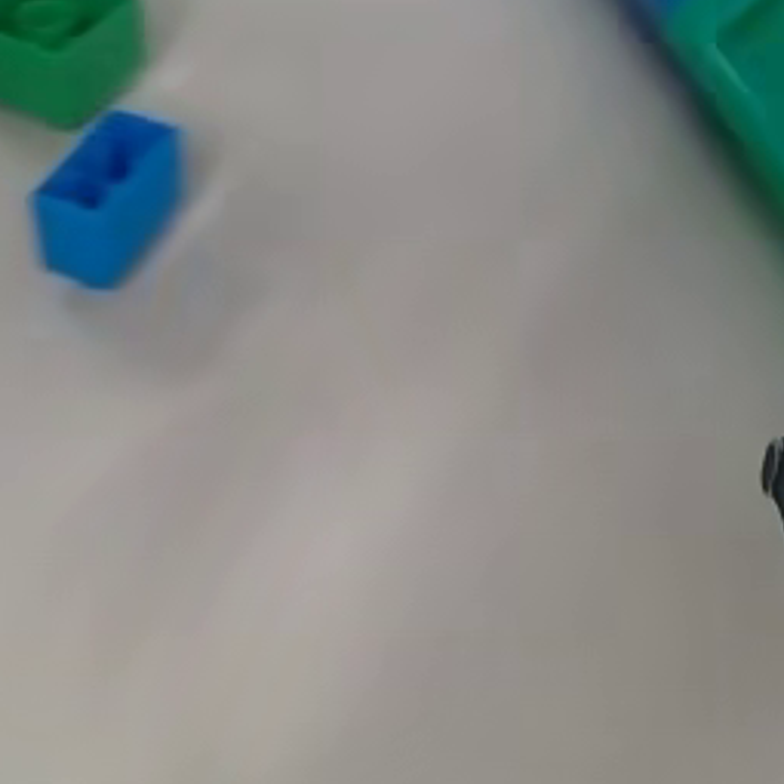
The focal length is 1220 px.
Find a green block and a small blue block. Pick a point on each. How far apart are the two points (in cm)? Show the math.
Green block: pixel (53, 41), depth ≈ 27.7 cm
Small blue block: pixel (109, 201), depth ≈ 23.5 cm
Gap in the image plane ≈ 4.7 cm
Depth gap = 27.7 - 23.5 = 4.2 cm
Total distance = √(gap in the image plane² + depth gap²) = √(4.7² + 4.2²) = 6.3 cm
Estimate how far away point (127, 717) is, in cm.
18.7
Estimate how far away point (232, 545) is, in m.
0.210
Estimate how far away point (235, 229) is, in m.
0.265
